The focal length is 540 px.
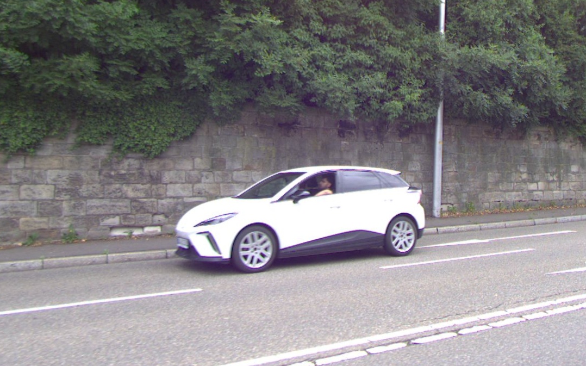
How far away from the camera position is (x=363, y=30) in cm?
1197

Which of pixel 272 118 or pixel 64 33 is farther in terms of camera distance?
pixel 272 118

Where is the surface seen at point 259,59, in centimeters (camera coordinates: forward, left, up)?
(1037, 65, 231)

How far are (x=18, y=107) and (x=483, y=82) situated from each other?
10.9 m

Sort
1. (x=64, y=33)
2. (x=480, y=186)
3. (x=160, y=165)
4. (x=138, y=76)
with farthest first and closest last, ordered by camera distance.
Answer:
1. (x=480, y=186)
2. (x=160, y=165)
3. (x=138, y=76)
4. (x=64, y=33)

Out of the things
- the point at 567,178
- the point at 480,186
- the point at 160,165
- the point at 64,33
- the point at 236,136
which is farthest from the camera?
the point at 567,178

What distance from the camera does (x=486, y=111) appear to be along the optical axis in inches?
578

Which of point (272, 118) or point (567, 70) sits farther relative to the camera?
point (567, 70)

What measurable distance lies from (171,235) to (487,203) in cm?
941

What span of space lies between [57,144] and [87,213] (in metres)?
1.35

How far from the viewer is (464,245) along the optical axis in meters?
9.08

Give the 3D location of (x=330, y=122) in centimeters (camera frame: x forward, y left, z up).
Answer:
(1281, -91, 142)

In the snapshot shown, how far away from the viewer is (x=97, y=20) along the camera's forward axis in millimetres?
9606

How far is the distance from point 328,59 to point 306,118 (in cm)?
158

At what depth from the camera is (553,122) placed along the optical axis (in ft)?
55.2

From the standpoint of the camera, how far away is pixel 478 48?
41.7ft

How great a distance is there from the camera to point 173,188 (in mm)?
11102

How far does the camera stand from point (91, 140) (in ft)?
34.2

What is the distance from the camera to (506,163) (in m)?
15.8

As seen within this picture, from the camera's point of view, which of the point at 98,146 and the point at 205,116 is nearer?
the point at 98,146

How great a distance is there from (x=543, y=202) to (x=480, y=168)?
2.60m

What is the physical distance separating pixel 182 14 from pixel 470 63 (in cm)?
763

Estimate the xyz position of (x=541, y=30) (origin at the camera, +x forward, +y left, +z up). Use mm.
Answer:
(15687, -7638, 4477)
